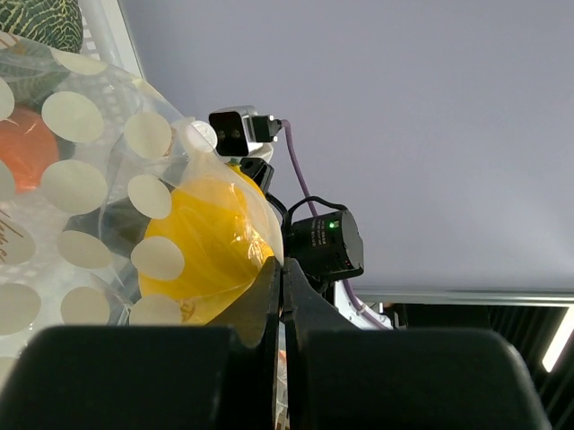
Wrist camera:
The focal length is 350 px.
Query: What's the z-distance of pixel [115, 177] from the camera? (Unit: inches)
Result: 5.8 in
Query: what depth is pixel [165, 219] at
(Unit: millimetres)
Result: 149 mm
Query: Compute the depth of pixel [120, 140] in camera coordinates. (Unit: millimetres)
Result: 147 mm
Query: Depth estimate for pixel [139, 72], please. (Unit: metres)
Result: 0.586 m
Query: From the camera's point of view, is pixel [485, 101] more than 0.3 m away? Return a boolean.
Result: True
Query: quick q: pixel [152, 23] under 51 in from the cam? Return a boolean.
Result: True
